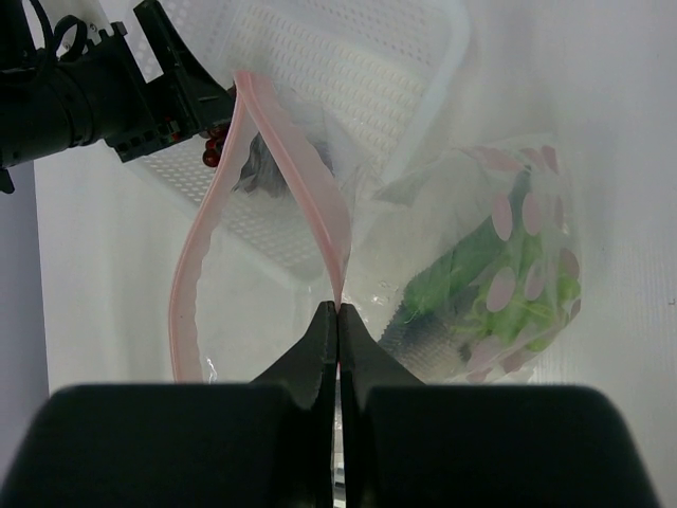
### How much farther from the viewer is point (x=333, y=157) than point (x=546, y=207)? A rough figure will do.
roughly 4 inches

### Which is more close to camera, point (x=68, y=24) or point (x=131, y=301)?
point (x=68, y=24)

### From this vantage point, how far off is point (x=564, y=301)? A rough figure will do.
roughly 14 inches

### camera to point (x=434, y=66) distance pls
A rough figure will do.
roughly 16 inches

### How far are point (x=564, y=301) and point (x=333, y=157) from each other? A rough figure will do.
roughly 10 inches

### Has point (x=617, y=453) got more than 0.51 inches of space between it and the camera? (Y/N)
Y

